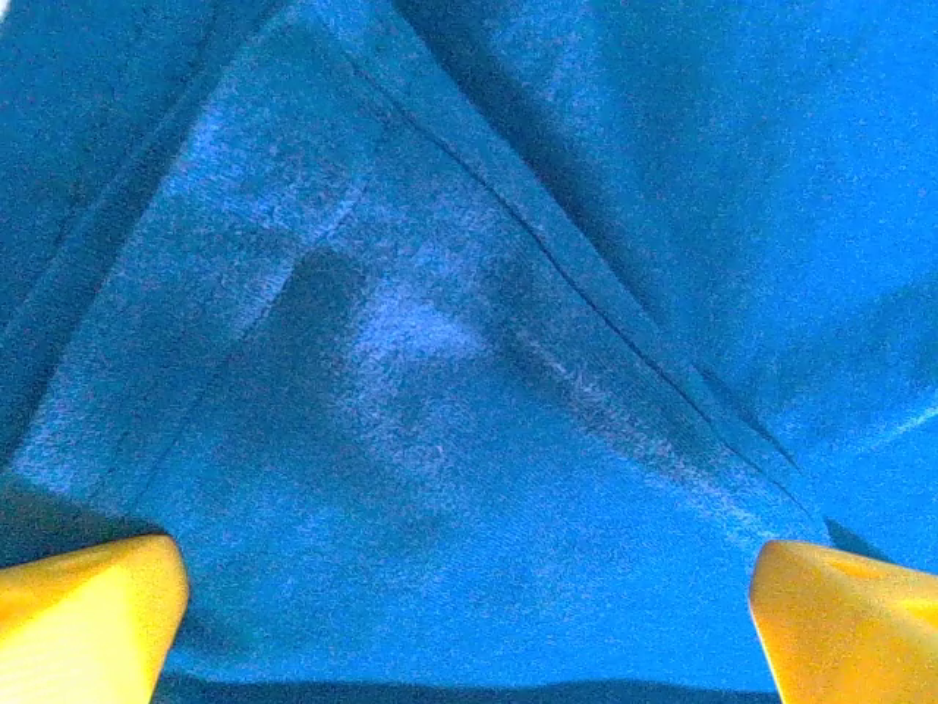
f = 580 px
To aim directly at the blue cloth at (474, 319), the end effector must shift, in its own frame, up.
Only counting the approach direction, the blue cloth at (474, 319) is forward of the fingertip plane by 0.7 inches.
